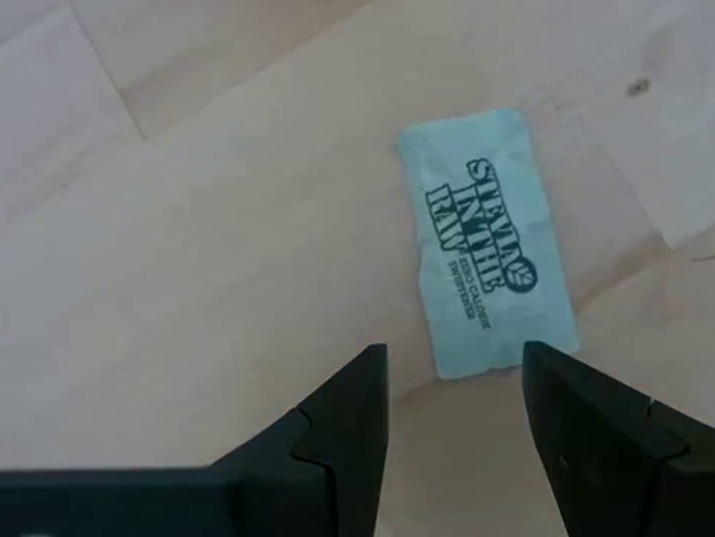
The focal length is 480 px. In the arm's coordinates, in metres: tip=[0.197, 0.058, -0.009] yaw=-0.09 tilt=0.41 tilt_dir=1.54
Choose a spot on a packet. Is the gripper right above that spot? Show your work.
Packet: pixel (489, 243)
Going straight down, the gripper lands at: (451, 355)
Gap right in the picture ≈ 0.010 m
Gap up in the picture ≈ 0.026 m
Picture right, in the arm's axes = (cos(yaw), sin(yaw)) = (cos(-0.09), sin(-0.09)) = (0.996, -0.090)
Picture up, in the arm's axes = (-sin(yaw), cos(yaw)) = (0.090, 0.996)
Move = gap right · picture right + gap up · picture up = 0.010 · (0.996, -0.090) + 0.026 · (0.090, 0.996) = (0.012, 0.025) m
Target = tip + move = (0.197, 0.058) + (0.012, 0.025) = (0.209, 0.083) m
Distance to move = √(0.012² + 0.025²) = 0.028 m
Lined up (within 0.02 m)? 0.028 ≥ 0.02, so no
